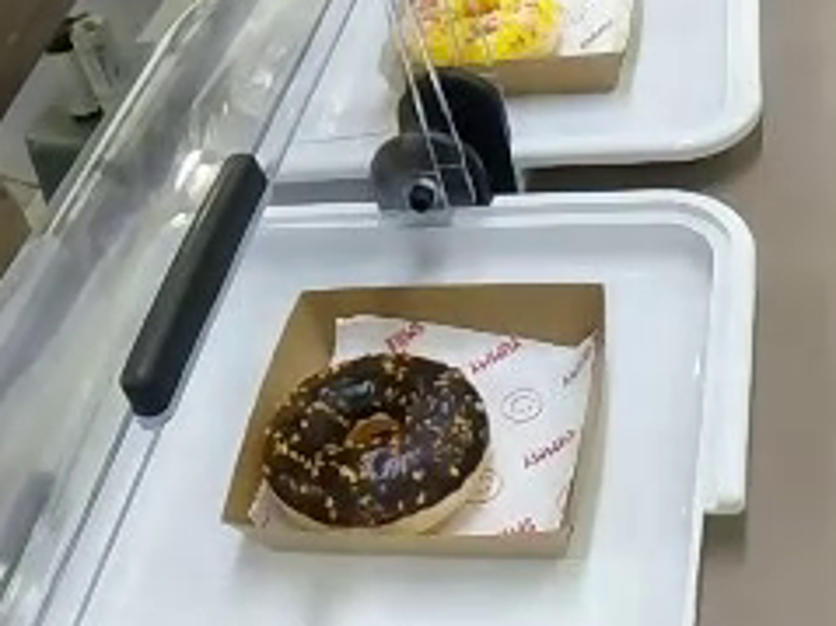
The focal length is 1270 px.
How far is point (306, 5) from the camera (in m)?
0.466
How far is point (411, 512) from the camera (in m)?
0.483
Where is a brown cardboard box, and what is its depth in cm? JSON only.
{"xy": [533, 313], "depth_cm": 55.8}
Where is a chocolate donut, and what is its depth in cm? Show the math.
Pixel: (376, 445)
Edges: (267, 442), (487, 442)
Apparent size = 487 - 267 = 220 px
True size ≈ 9.0 cm
Depth = focal length · true size / apparent size = 1270 · 9.0 / 220 = 52.0 cm
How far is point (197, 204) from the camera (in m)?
0.385
